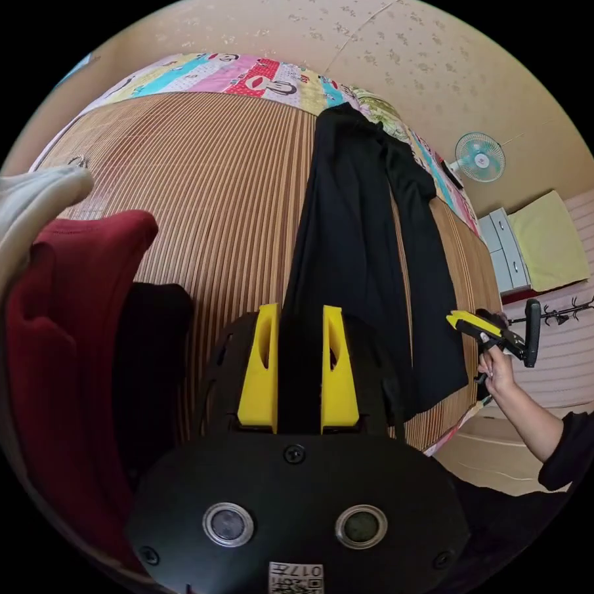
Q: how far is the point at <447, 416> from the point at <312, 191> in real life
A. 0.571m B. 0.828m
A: A
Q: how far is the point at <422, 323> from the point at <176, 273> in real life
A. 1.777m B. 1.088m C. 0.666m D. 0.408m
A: D
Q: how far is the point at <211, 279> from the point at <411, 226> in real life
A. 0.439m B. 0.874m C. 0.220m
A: A
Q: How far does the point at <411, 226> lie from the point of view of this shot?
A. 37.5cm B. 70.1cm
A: A
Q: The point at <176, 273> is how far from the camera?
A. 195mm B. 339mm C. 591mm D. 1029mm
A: A
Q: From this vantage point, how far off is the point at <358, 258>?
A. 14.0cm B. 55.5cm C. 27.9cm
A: C
